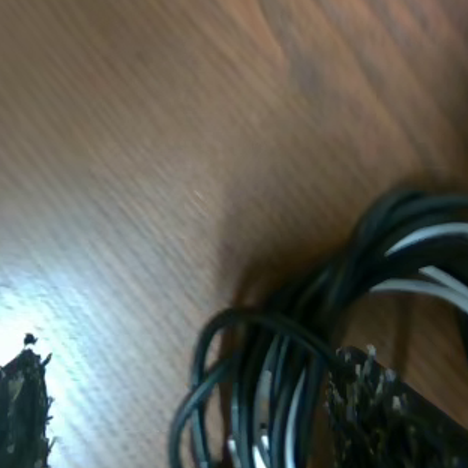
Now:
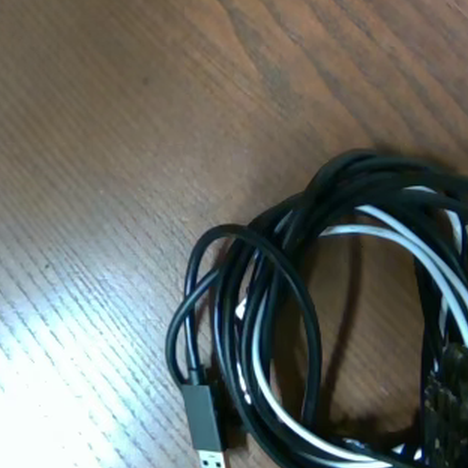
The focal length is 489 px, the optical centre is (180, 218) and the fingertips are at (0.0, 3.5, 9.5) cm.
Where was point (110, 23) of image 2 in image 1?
out of view
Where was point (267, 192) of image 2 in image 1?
[287, 208]
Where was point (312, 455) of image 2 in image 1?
out of view
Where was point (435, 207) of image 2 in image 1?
out of view
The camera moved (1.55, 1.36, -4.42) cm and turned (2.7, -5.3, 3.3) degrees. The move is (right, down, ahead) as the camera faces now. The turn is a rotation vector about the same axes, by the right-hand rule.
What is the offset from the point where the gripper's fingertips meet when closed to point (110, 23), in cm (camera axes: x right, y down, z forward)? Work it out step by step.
In image 1: out of view, so can't triangulate
Estimated depth: about 22.6 cm
Right of the camera = (x - centre x) * depth / focal length = (110 - 180) * 22.6 / 489 = -3.2 cm
Down from the camera = (y - centre y) * depth / focal length = (23 - 218) * 22.6 / 489 = -9.0 cm
Offset = (right, down, depth) - fingertips = (-3.2, -9.0, 22.6) - (0.0, 3.5, 9.5) = (-3.2, -12.5, 13.1) cm
Between the fingers? no
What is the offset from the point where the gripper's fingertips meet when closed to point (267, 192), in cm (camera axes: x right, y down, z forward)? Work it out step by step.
In image 1: (287, 208)
Lens distortion: small
Without the rotation = (287, 208) rotated by (-2.7, 5.3, -3.3) degrees = (335, 223)
Shift in x = 335 - 267 = 68 px
Pixels from centre = 335 - 180 = 155 px
Depth = (focal length * move right - pixels from centre * move ahead) / shift = (489 * 1.55 - 155 * (-4.42)) / 68 = (757.95 - (-685.1)) / 68 = 1443.05 / 68 = 21.2 cm
Right of the camera = (x - centre x) * depth / focal length = (267 - 180) * 21.2 / 489 = 3.8 cm
Down from the camera = (y - centre y) * depth / focal length = (192 - 218) * 21.2 / 489 = -1.1 cm
Offset = (right, down, depth) - fingertips = (3.8, -1.1, 21.2) - (0.0, 3.5, 9.5) = (3.8, -4.6, 11.7) cm
Between the fingers? no
